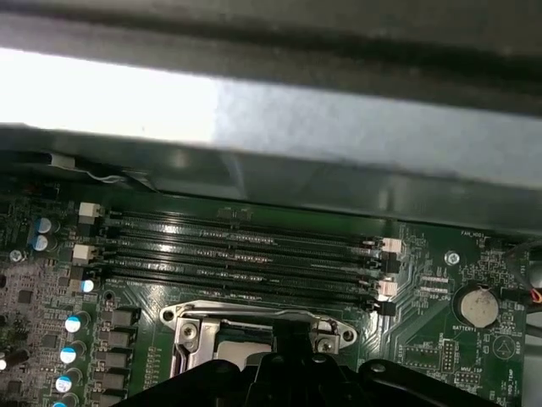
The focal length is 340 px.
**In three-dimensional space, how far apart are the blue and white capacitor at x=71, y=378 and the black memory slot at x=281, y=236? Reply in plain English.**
Just about 12.7 cm.

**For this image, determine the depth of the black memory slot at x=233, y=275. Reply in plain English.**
It's roughly 17.5 cm from the lens.

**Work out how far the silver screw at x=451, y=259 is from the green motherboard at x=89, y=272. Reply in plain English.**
Just about 18.5 cm.

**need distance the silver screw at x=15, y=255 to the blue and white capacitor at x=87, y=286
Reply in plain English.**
About 4.4 cm.

